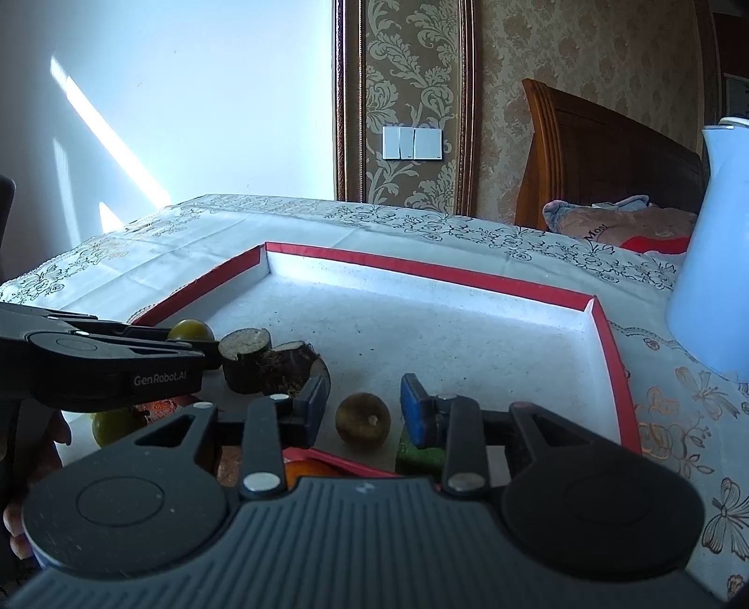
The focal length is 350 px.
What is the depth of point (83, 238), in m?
0.784
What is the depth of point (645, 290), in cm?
32.5
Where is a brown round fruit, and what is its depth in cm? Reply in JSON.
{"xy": [363, 421], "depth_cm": 16.2}
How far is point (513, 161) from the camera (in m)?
1.045
